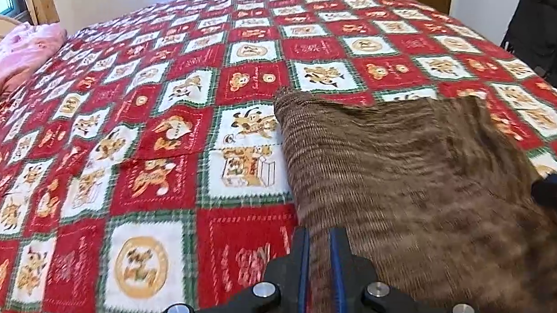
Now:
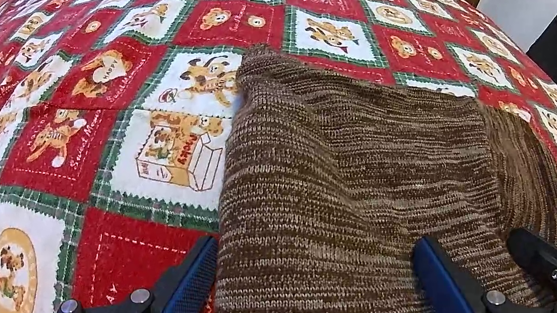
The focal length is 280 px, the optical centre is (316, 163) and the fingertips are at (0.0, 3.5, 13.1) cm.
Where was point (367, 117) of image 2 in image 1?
[354, 126]
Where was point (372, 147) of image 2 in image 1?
[361, 142]
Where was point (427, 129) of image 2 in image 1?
[393, 126]
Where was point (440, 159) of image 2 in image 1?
[405, 140]
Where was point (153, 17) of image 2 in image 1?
[193, 88]
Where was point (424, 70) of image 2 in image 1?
[394, 85]
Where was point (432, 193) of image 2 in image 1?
[400, 158]
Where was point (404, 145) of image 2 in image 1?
[379, 137]
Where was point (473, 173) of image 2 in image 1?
[429, 142]
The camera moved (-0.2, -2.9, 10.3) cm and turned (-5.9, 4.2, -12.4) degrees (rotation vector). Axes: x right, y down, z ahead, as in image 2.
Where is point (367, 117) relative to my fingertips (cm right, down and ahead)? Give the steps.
Match in image 1: (354, 126)
Lens distortion: small
Corrected for the turn = (354, 126) rotated by (5.9, -4.2, 12.4) degrees = (344, 104)
Shift in x = 344 - 367 = -23 px
Pixels from centre = 344 - 316 = 28 px
Depth = (focal length * move right - pixels from centre * move ahead) / shift = (280 * (-0.2) - 28 * 10.3) / (-23) = (-56 - 288.4) / (-23) = -344.4 / (-23) = 15.0 cm
Right of the camera = (x - centre x) * depth / focal length = (367 - 316) * 15.0 / 280 = 2.7 cm
Down from the camera = (y - centre y) * depth / focal length = (117 - 163) * 15.0 / 280 = -2.5 cm
Offset = (right, down, depth) - fingertips = (2.7, -2.5, 15.0) - (0.0, 3.5, 13.1) = (2.7, -6.0, 1.9) cm
If I closed now, would that point be between the fingertips? no
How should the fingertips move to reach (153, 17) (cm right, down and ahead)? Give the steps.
Match in image 1: (193, 88)
Lens distortion: too large to triangulate
Depth: about 21.4 cm
Right of the camera: about -16.1 cm
Down from the camera: about -14.4 cm
Offset = (right, down, depth) - fingertips = (-16.1, -14.4, 21.4) - (0.0, 3.5, 13.1) = (-16.1, -17.9, 8.3) cm
If I closed now, would that point be between the fingertips? no
